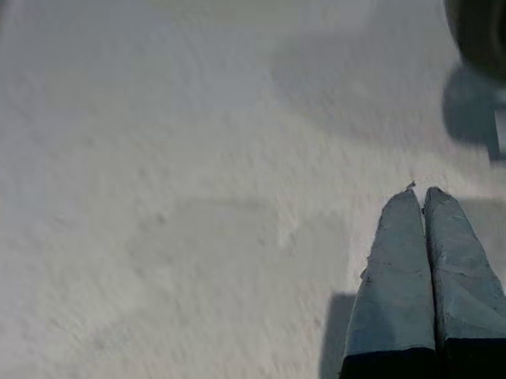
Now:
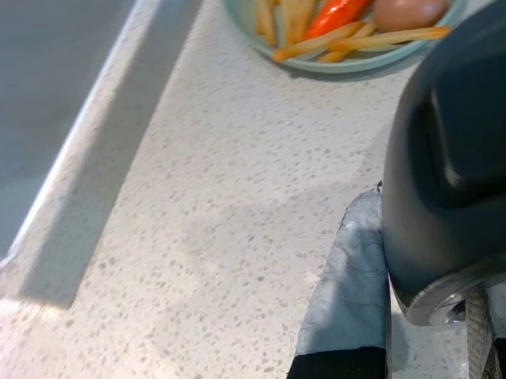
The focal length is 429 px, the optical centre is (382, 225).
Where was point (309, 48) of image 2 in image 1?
out of view
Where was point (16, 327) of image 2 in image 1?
out of view
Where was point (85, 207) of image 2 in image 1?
out of view
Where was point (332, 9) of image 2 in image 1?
out of view
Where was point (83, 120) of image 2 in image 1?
out of view
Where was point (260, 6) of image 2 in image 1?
out of view
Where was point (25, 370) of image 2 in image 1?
out of view
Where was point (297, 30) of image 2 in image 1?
out of view
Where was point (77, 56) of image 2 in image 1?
out of view
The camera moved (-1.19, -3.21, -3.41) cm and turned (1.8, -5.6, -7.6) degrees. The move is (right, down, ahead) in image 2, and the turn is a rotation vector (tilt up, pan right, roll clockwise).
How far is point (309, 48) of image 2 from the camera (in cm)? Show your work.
Match in image 1: out of view, so can't triangulate
Depth by eye ≈ 31.7 cm
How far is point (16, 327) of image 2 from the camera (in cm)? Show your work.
Match in image 1: out of view, so can't triangulate
Depth by eye ≈ 27.9 cm
